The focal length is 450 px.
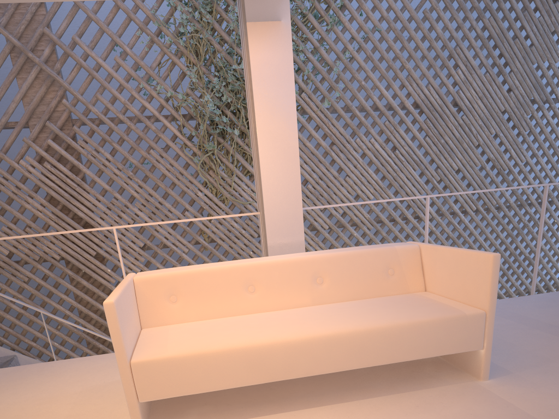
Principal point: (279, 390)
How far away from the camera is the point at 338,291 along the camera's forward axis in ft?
4.74

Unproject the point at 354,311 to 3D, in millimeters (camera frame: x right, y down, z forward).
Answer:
(212, -223, 1270)

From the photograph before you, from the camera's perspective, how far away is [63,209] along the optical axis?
9.56 ft

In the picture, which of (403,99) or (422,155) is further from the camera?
(422,155)

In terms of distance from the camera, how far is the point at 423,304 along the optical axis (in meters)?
1.29

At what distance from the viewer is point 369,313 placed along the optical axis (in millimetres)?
1230

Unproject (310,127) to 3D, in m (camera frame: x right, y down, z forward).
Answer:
(0.21, -1.81, 3.11)

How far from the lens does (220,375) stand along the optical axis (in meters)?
1.11

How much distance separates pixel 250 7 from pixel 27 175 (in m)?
1.91

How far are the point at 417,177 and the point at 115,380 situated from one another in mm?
2980

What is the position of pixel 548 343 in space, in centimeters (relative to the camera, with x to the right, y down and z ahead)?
(90, -16, 151)

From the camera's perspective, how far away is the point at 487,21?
321 centimetres

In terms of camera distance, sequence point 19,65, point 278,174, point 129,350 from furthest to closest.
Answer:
point 19,65
point 278,174
point 129,350

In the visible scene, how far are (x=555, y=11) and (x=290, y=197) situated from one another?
3325 millimetres

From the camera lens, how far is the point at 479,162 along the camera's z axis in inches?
141

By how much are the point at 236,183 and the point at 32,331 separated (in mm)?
1715

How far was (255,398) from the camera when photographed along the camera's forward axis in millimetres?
1303

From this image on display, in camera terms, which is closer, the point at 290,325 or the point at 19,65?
the point at 290,325

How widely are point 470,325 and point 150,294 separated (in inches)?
36.3

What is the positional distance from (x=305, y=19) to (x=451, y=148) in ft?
4.55

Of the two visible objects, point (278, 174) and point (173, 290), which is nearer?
point (173, 290)

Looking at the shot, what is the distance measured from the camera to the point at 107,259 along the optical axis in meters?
3.07

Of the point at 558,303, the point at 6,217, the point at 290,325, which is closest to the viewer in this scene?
the point at 290,325
